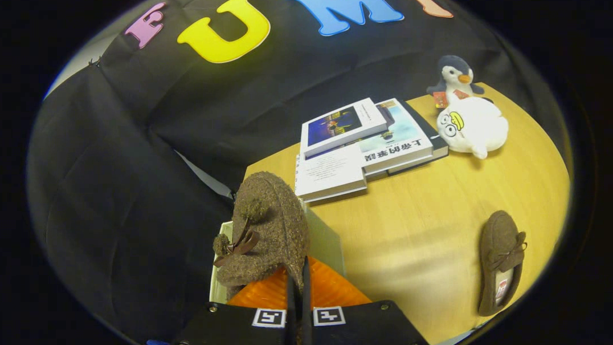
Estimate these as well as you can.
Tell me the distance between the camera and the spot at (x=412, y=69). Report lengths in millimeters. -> 515 mm
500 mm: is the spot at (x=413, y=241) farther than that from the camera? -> nope
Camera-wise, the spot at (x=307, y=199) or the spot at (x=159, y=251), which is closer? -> the spot at (x=307, y=199)
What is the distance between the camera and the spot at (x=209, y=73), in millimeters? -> 562 mm
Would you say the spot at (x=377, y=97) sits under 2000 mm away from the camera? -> yep
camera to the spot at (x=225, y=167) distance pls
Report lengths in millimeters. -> 943 mm
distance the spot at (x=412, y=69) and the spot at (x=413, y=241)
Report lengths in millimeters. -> 669 mm
